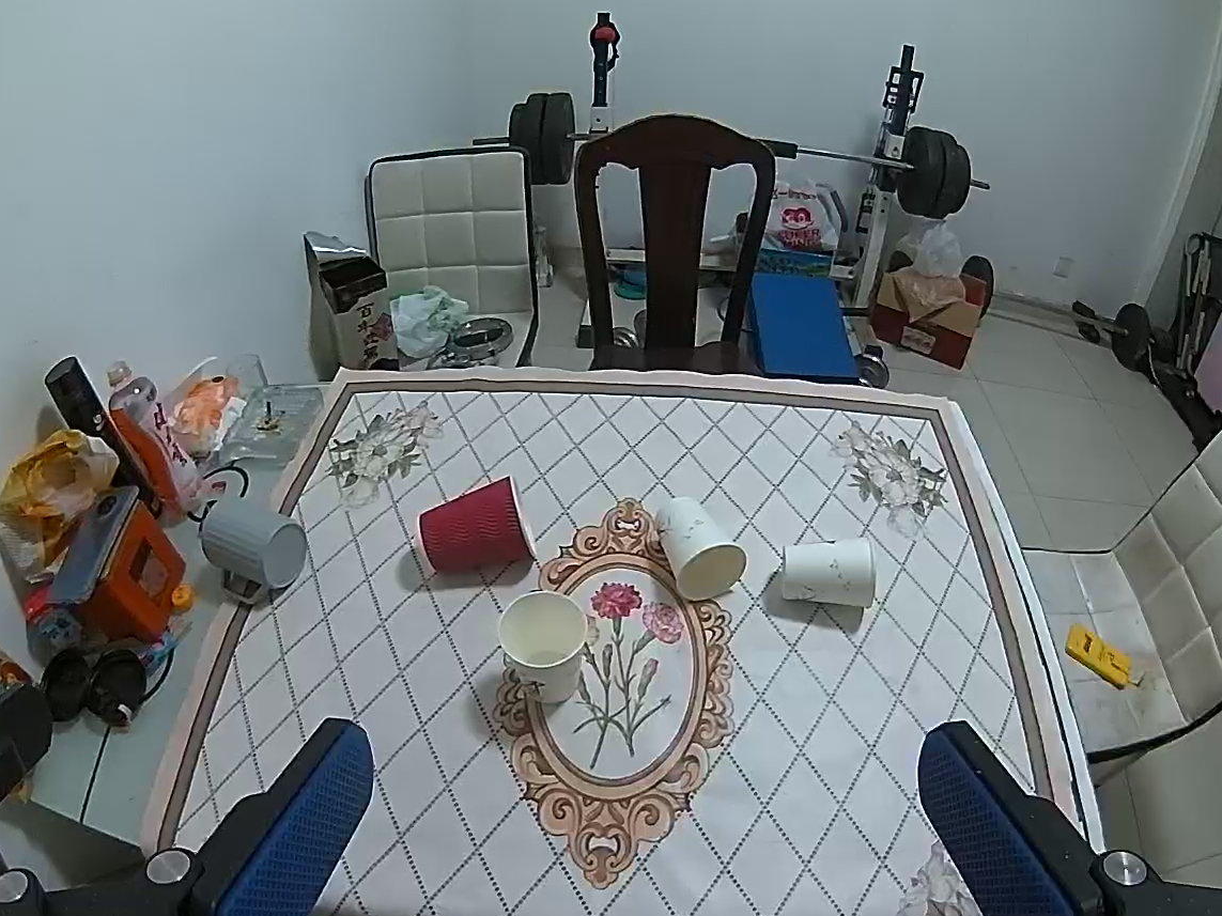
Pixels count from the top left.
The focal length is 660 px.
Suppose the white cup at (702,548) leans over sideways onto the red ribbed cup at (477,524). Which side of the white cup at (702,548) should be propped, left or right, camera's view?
left
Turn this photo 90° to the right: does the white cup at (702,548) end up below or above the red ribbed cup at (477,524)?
below
